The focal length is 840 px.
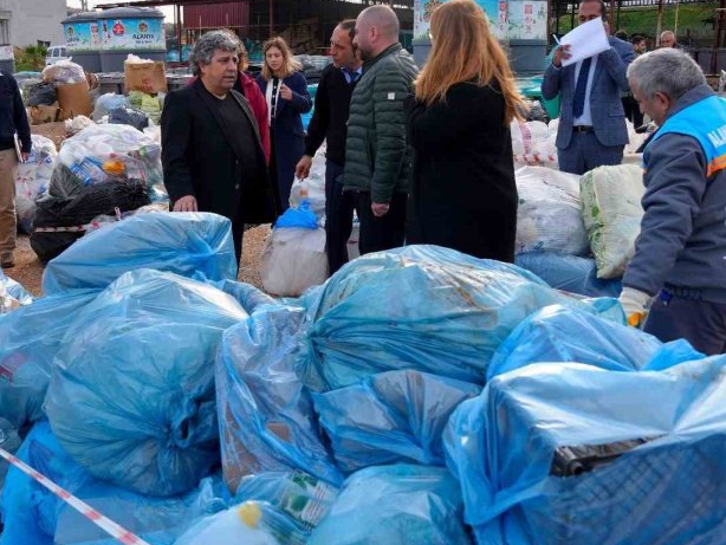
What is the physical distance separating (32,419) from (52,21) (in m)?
51.0

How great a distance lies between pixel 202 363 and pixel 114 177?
4.25 meters

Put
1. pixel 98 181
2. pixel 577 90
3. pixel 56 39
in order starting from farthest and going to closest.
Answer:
pixel 56 39 > pixel 98 181 > pixel 577 90

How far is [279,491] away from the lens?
1.77 metres

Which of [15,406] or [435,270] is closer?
[435,270]

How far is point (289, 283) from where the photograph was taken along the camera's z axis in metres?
5.20

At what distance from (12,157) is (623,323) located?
17.6 ft

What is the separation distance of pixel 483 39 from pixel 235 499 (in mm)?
1829

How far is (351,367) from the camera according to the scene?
1831 millimetres

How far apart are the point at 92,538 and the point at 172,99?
227 centimetres

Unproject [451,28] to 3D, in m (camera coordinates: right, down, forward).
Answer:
(0.31, -0.85, 2.92)

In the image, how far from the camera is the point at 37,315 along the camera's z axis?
9.04ft

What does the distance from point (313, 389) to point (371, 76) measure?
2111mm

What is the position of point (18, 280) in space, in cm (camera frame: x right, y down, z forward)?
(-240, 6, 583)

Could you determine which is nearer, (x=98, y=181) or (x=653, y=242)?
(x=653, y=242)

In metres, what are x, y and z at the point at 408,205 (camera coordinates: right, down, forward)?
(0.18, -0.26, 3.22)

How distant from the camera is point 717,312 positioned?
2.48 m

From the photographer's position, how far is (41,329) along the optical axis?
272 cm

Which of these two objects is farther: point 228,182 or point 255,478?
point 228,182

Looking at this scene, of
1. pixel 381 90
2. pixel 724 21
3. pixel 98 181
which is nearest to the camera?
pixel 381 90

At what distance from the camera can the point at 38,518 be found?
231cm

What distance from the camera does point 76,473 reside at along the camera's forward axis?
2301 mm

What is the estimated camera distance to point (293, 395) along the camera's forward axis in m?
1.97
